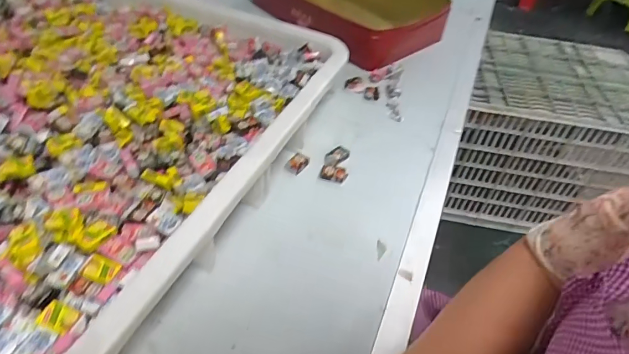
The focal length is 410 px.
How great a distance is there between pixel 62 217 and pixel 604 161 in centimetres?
125.9

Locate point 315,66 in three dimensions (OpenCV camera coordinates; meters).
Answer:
(0.002, -0.134, 0.500)

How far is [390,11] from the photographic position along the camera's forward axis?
784mm

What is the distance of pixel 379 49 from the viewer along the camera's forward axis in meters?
0.648

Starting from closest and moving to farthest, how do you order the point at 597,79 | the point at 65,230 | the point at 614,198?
1. the point at 614,198
2. the point at 65,230
3. the point at 597,79

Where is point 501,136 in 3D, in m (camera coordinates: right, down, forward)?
(0.506, -0.110, 1.115)

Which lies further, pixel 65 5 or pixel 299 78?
pixel 65 5

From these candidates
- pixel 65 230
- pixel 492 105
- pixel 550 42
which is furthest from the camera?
pixel 550 42

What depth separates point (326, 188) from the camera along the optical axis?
448 mm

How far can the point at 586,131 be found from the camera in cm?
106.0

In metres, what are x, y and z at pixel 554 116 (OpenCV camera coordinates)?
(0.623, -0.156, 1.069)

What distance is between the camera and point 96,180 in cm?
36.3

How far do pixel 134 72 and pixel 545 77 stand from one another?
1204mm

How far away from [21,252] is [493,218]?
128.4 centimetres

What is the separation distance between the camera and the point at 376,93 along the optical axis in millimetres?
576

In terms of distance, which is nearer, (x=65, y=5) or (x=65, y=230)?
(x=65, y=230)

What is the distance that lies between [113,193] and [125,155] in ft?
0.130

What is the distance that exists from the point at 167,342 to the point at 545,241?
289 millimetres

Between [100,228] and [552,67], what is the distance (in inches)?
54.42

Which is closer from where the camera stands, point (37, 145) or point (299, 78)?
point (37, 145)

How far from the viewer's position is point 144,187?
1.205ft

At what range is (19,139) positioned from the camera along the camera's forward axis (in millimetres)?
352

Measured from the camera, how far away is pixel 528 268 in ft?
0.980
